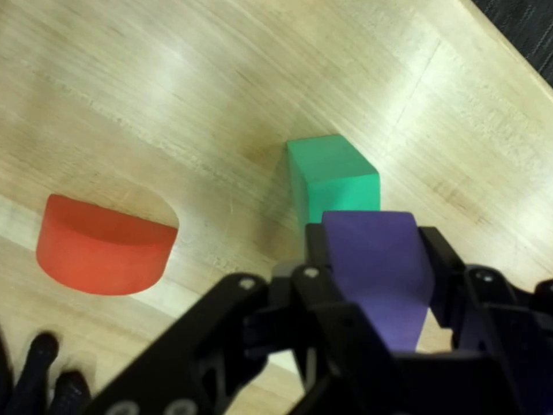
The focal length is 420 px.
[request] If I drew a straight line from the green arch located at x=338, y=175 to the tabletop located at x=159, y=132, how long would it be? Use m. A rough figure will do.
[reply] 0.12 m.
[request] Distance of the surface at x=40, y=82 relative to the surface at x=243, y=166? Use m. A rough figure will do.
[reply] 0.12 m.
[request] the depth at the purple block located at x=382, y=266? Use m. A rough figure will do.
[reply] 0.15 m.
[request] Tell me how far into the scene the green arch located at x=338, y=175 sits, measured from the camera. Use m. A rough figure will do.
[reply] 0.21 m.
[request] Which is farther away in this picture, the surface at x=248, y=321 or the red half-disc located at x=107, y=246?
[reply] The red half-disc located at x=107, y=246.
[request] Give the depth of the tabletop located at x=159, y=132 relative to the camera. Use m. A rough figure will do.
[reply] 0.26 m.
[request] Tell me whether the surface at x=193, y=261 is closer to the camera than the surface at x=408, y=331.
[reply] No.
